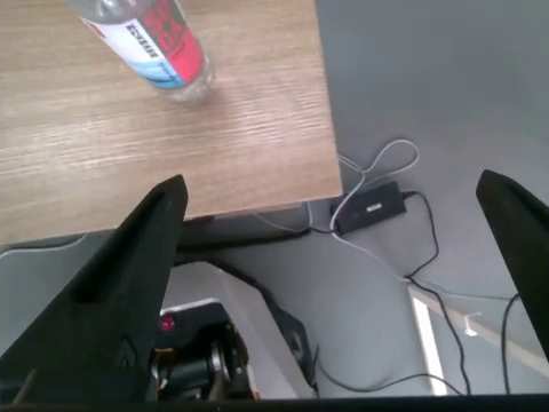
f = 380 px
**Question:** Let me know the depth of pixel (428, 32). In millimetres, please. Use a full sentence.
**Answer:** Pixel (428, 32) has a depth from the camera of 1127 millimeters.

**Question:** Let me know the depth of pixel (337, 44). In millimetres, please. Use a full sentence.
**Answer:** Pixel (337, 44) has a depth from the camera of 1136 millimeters.

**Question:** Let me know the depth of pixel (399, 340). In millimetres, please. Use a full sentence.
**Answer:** Pixel (399, 340) has a depth from the camera of 1064 millimeters.

